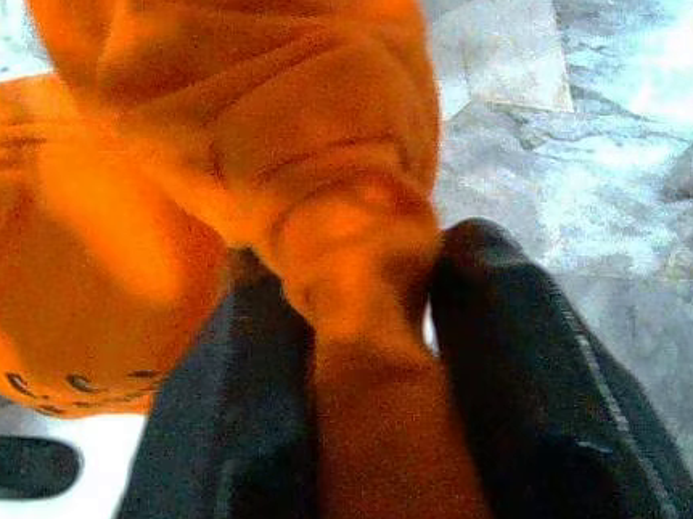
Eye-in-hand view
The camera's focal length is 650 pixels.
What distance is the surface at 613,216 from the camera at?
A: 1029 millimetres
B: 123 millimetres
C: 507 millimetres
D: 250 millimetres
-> A
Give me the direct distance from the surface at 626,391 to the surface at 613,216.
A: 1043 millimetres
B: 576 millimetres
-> A
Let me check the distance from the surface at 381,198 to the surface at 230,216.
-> 19 millimetres
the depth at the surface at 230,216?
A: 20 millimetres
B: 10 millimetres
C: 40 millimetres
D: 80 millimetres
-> D
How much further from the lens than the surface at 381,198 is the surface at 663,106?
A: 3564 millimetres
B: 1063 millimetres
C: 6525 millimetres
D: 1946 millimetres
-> B
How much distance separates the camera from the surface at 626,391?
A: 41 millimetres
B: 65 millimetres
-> B
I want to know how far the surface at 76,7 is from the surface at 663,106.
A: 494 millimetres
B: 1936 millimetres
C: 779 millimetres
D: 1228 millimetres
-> D
